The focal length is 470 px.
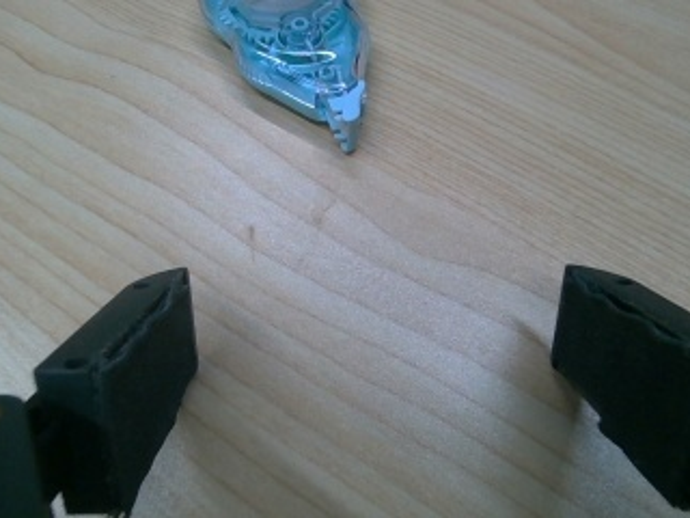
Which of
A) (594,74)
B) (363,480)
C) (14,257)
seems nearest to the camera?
(363,480)

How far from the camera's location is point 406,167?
13.0 centimetres

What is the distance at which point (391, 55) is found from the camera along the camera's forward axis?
152mm

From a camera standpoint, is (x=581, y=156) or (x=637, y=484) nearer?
(x=637, y=484)

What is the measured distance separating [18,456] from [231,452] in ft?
0.162

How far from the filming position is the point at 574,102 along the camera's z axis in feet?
0.470

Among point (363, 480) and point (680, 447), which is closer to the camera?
point (680, 447)

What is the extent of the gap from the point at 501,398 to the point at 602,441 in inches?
0.83

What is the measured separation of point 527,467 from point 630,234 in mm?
66

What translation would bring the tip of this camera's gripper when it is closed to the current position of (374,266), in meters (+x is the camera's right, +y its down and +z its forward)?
(0.001, -0.005, 0.002)

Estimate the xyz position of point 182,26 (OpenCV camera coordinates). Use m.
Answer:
(-0.056, -0.079, 0.158)

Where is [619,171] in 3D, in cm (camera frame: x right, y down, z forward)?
(7.6, -2.4, 13.1)

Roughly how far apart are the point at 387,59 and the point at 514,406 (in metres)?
0.111

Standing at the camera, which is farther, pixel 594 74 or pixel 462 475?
pixel 594 74

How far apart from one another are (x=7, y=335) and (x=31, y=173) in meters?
0.048

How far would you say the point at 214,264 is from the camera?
0.114 meters

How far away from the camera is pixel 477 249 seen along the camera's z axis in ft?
0.385

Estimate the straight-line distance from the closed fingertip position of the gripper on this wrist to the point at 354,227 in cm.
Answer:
1.6

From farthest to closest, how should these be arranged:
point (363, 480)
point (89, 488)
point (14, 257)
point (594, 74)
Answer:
point (594, 74), point (14, 257), point (363, 480), point (89, 488)

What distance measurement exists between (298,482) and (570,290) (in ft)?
0.205

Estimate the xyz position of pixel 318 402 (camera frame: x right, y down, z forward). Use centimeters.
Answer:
(-0.6, 3.0, 9.8)

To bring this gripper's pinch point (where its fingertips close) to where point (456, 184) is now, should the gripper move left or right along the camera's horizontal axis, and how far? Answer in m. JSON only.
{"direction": "right", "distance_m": 0.024}

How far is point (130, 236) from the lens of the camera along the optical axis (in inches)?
4.60

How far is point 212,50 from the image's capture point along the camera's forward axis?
152 millimetres

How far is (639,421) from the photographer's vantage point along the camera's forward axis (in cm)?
7.0

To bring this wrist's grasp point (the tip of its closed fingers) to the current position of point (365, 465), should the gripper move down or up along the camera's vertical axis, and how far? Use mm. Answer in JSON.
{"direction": "down", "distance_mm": 34}

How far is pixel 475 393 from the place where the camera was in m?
0.100
